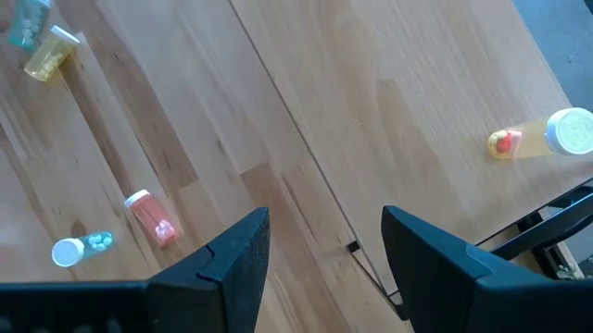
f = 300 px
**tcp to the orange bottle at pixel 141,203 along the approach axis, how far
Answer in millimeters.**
Looks like 217 mm.

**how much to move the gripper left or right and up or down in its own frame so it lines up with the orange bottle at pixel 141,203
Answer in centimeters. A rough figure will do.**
Shift 20 cm left and 11 cm down.

